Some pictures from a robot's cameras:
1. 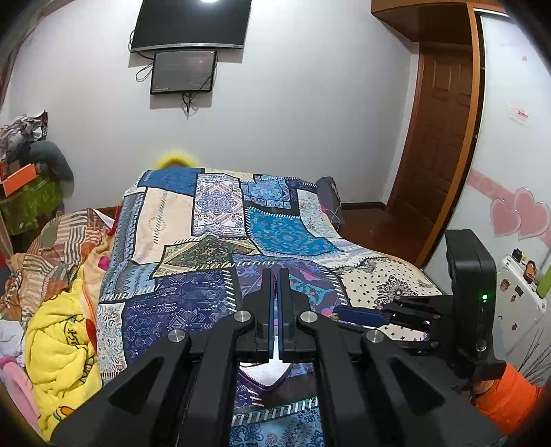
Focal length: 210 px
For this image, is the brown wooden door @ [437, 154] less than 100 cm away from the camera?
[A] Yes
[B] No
B
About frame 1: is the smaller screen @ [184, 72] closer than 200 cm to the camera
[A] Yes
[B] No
A
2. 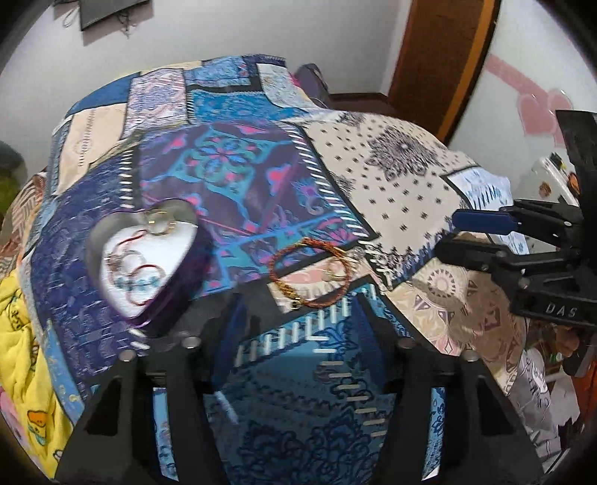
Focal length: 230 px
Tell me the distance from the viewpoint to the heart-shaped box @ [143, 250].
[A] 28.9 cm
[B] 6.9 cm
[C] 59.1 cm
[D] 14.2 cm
D
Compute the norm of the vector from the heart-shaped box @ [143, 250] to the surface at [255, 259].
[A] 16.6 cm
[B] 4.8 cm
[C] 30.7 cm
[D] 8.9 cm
D
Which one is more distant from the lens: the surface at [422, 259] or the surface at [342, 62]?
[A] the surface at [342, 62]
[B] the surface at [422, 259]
A
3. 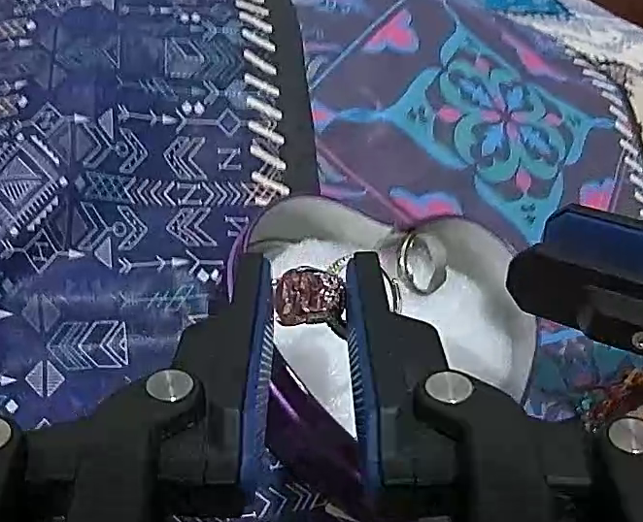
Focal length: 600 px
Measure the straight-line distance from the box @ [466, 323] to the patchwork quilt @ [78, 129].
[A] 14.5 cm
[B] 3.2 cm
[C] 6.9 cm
A
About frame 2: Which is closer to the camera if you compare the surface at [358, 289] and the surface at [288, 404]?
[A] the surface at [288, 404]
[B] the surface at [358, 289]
A
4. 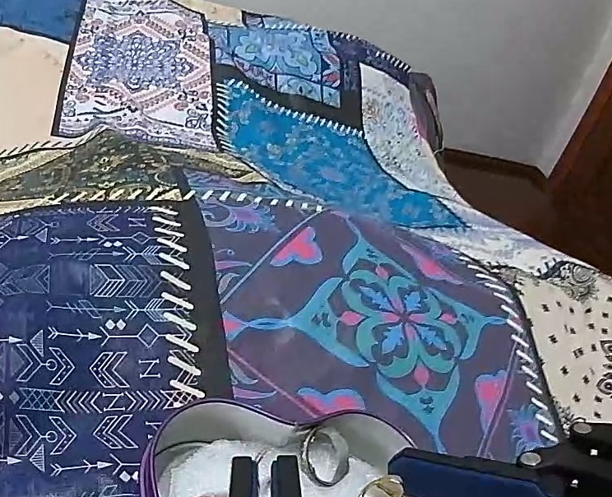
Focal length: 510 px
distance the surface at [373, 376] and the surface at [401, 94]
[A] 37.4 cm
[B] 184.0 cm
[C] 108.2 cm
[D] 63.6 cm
D
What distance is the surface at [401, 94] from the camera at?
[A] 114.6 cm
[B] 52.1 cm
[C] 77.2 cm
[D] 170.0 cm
C
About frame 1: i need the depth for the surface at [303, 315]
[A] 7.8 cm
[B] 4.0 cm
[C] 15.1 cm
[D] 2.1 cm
A
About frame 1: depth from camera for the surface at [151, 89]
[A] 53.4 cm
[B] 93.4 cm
B
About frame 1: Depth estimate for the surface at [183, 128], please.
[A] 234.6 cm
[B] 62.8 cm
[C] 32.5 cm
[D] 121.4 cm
D
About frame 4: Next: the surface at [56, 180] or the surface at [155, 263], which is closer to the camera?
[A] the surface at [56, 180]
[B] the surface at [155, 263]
B
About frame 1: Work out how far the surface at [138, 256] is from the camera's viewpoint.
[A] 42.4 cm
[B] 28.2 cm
A
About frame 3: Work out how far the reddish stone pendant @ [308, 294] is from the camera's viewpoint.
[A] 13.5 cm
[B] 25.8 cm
A
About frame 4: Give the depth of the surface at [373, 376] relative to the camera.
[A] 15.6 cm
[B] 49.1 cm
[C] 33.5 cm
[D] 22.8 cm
D
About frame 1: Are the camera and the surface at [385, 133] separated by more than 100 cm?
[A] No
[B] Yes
B
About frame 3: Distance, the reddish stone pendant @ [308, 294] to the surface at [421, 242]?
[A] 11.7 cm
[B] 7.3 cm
B
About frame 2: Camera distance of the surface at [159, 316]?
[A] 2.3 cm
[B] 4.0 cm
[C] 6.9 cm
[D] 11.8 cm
D
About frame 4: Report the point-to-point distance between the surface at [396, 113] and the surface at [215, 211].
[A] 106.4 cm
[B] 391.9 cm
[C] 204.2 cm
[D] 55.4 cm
D
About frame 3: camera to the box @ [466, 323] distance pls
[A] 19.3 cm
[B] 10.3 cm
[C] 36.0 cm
A
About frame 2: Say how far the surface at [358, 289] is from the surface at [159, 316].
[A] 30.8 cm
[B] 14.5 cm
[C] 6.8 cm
B
